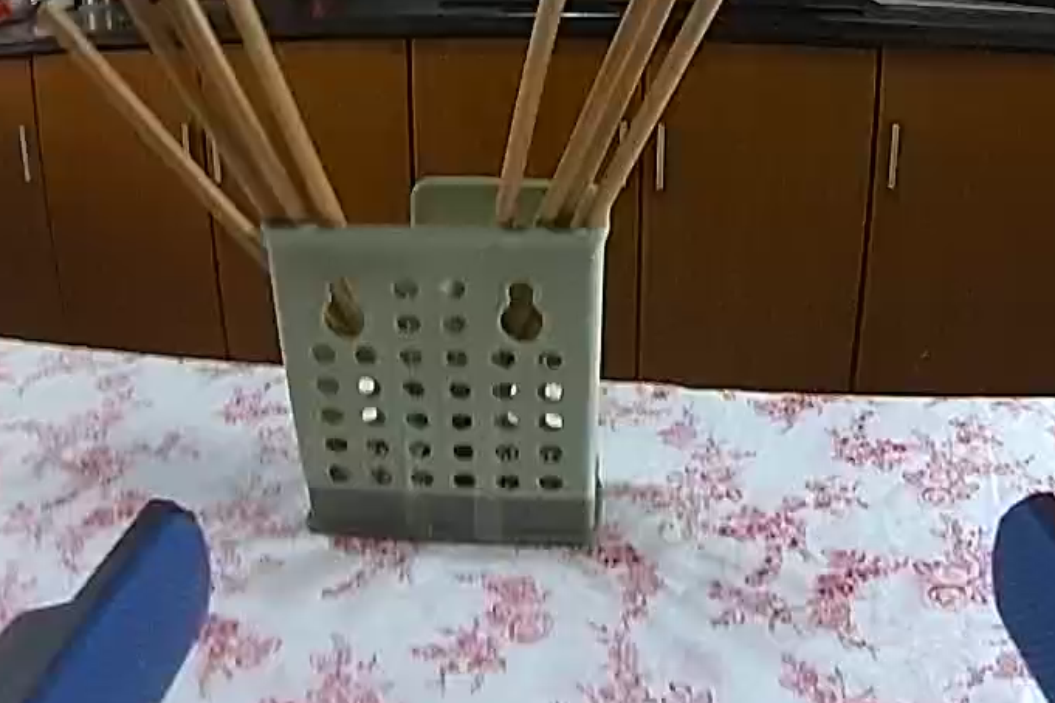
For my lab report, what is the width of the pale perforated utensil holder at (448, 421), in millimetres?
The breadth of the pale perforated utensil holder at (448, 421) is about 127 mm.
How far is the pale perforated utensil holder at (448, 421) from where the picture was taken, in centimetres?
The pale perforated utensil holder at (448, 421) lies at roughly 37.6 cm from the camera.
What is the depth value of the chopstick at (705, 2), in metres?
The camera sees the chopstick at (705, 2) at a depth of 0.292 m.
